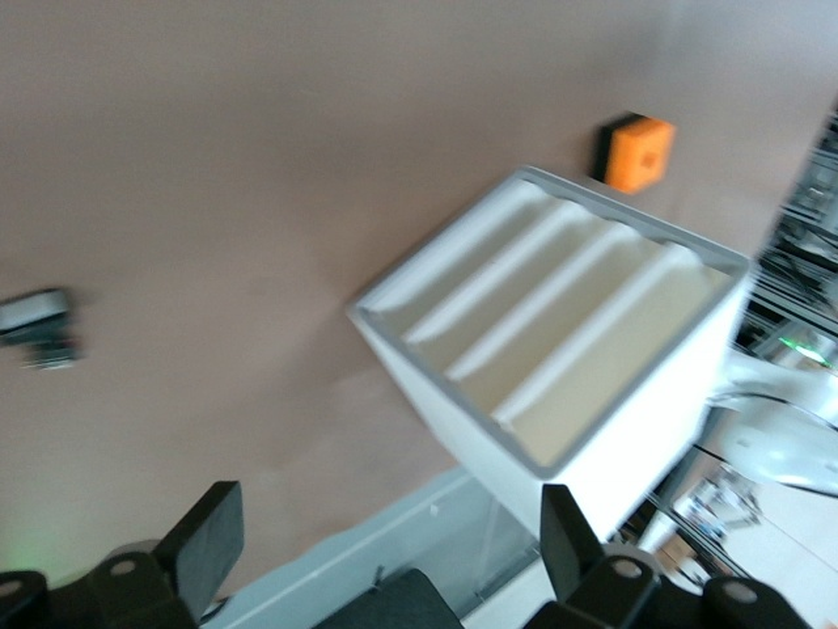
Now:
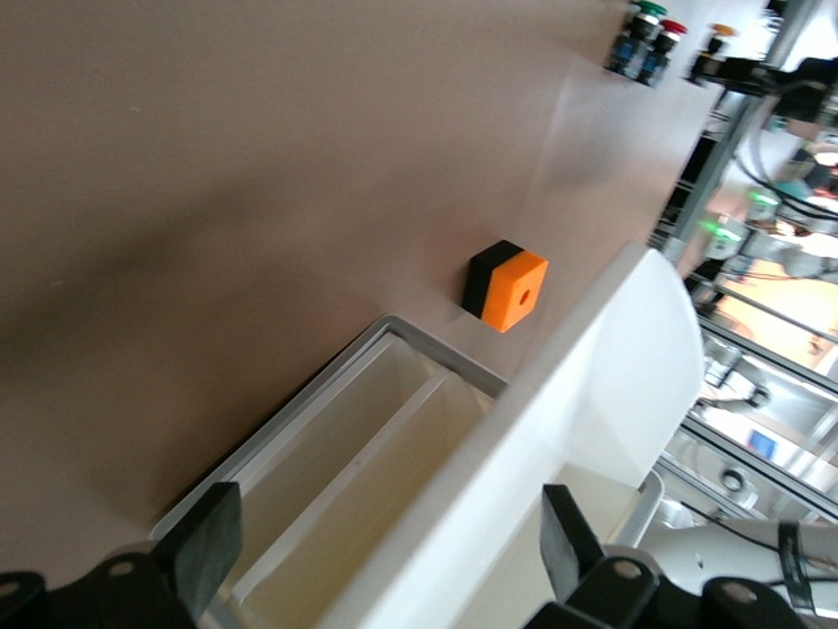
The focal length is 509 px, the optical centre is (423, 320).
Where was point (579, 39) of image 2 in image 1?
out of view
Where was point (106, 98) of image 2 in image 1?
out of view
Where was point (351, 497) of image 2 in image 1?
[492, 290]
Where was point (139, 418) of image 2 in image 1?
[348, 211]
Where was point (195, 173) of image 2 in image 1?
[385, 24]
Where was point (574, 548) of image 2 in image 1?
on the gripper
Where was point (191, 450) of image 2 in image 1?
[379, 250]
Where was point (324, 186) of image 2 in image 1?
[468, 41]
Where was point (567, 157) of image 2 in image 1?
[695, 30]
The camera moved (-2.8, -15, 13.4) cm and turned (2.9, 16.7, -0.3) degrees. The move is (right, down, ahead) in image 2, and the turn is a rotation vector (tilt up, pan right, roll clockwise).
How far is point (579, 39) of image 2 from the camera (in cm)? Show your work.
In image 1: out of view, so can't triangulate
Depth ≈ 53.0 cm
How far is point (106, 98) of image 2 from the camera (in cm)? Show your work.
In image 1: out of view, so can't triangulate
Depth ≈ 23.0 cm
